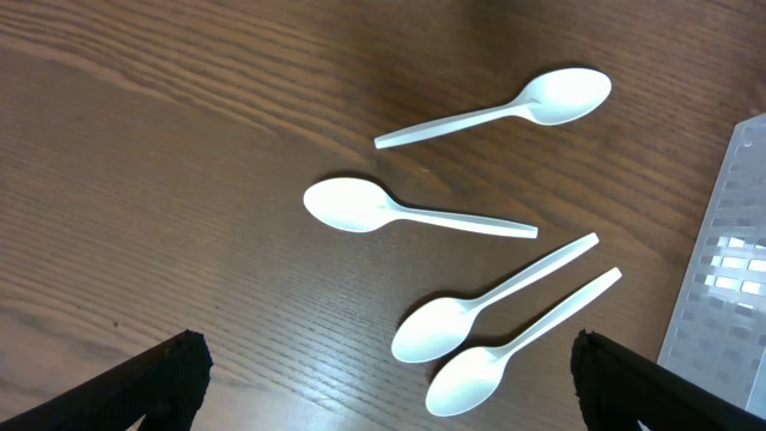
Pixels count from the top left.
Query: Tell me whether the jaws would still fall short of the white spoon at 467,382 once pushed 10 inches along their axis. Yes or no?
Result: no
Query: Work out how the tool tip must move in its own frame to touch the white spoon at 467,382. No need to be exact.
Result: 6 centimeters right; 16 centimeters down; 13 centimeters forward
